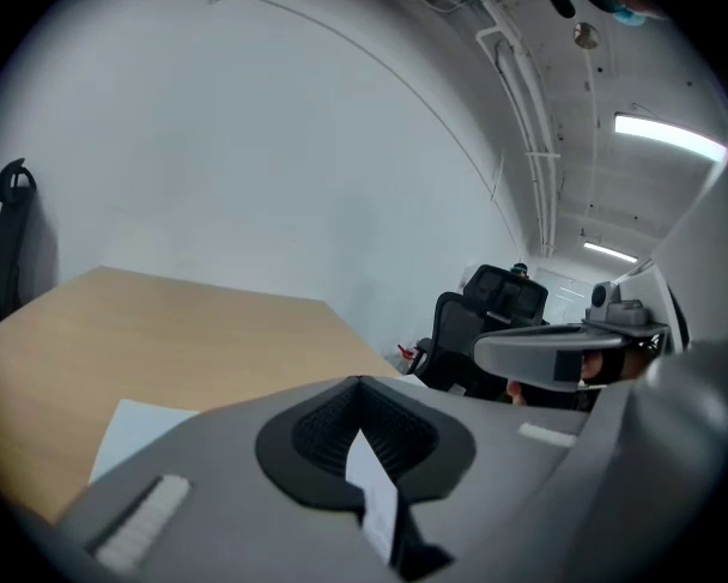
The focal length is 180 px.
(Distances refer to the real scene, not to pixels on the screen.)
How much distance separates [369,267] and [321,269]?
0.941 feet

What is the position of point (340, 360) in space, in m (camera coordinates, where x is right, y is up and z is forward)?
(-0.064, -0.192, 0.477)

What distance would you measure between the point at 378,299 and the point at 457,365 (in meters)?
0.595

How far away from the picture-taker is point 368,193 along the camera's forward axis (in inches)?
33.58

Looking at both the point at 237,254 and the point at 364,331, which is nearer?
the point at 237,254

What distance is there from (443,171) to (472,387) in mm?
1356

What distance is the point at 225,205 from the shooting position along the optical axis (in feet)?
1.759

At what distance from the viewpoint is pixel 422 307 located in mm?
1462

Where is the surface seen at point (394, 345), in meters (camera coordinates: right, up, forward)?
(0.247, -0.438, 1.420)

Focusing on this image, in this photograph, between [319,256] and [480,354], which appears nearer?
[480,354]

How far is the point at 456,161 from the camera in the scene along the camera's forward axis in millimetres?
1142

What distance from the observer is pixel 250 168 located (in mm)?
536

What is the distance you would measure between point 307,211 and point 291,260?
0.740 ft

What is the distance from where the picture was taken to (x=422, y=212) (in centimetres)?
110.7

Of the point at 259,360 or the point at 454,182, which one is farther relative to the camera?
the point at 454,182

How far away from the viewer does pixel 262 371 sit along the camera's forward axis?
1.088ft

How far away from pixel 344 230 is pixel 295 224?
24.0cm

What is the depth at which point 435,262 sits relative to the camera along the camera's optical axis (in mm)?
1365

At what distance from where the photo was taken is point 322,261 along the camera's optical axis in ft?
2.782

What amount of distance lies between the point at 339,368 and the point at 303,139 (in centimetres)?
86.2

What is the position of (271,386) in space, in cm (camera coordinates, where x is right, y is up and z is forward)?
(-18.0, -18.5, 30.6)

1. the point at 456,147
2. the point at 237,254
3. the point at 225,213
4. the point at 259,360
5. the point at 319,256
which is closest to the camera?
the point at 259,360

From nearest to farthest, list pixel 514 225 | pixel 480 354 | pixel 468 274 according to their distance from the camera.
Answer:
1. pixel 480 354
2. pixel 468 274
3. pixel 514 225
